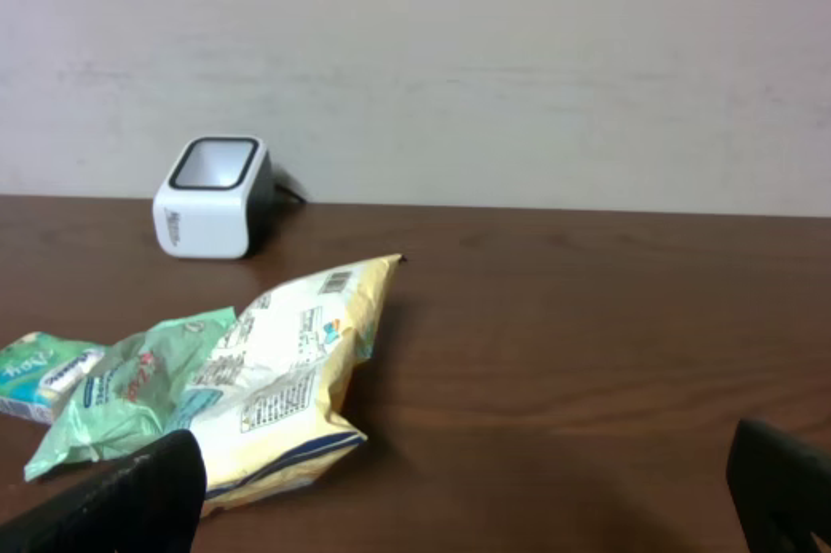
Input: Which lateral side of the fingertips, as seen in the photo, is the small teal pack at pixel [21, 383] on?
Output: left
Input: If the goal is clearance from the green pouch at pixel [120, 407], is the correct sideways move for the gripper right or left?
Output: right
